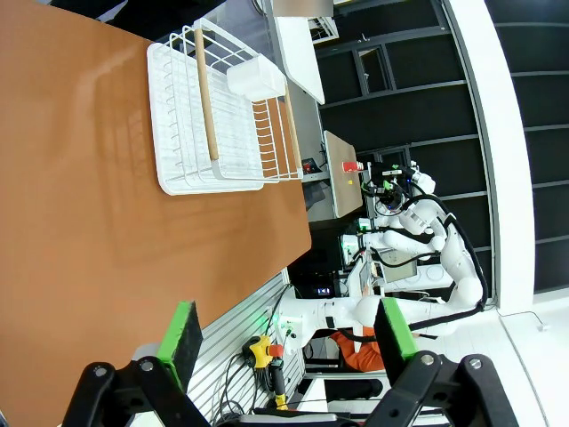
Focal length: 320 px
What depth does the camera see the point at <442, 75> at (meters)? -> 4.163 meters
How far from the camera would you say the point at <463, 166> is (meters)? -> 4.178 meters
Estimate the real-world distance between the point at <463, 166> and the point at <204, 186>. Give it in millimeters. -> 4541 millimeters
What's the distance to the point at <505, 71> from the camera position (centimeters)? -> 347.8 centimeters
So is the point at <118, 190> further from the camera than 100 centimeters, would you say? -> no
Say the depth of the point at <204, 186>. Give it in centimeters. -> 66.7 centimeters
